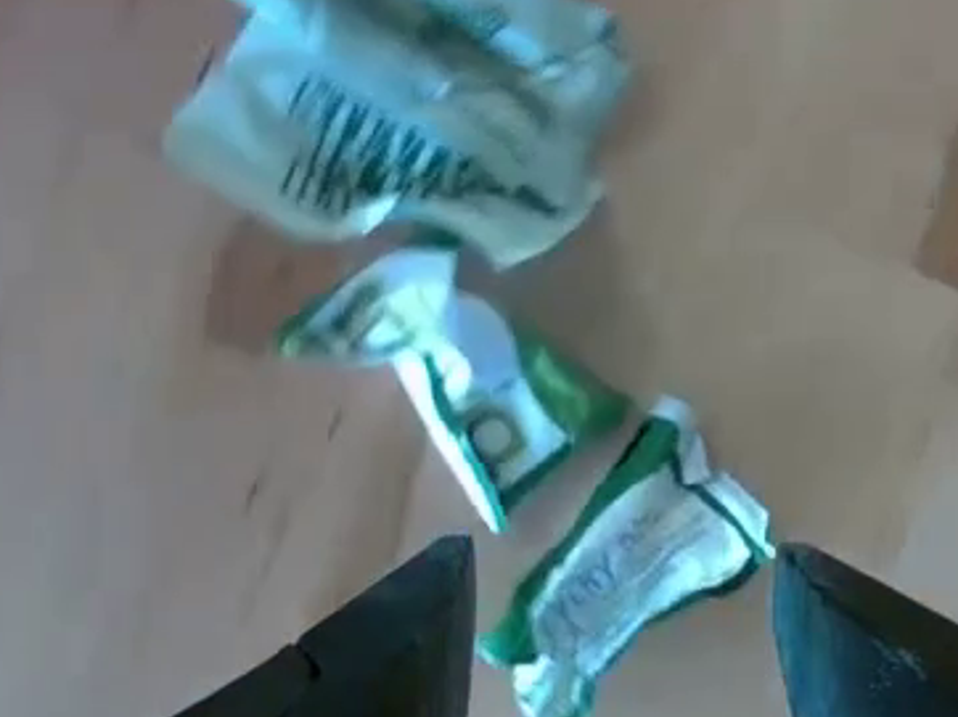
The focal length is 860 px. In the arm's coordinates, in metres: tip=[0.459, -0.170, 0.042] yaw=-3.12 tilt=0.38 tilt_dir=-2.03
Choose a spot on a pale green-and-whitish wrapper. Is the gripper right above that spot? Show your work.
Pale green-and-whitish wrapper: pixel (662, 548)
Where the gripper would land: (599, 562)
Offset right in the picture ≈ 0.011 m
Offset up in the picture ≈ 0.002 m
Picture right, in the arm's axes = (cos(yaw), sin(yaw)) = (cos(-3.12), sin(-3.12)) = (-1.000, -0.022)
Picture up, in the arm's axes = (-sin(yaw), cos(yaw)) = (0.022, -1.000)
Move = offset right · picture right + offset up · picture up = 0.011 · (-1.000, -0.022) + 0.002 · (0.022, -1.000) = (-0.011, -0.002) m
Goal = tip + move = (0.459, -0.170) + (-0.011, -0.002) = (0.448, -0.172) m
Distance to move = √((-0.011)² + (-0.002)²) = 0.011 m
Lined up (within 0.02 m)? 0.011 < 0.02, so yes
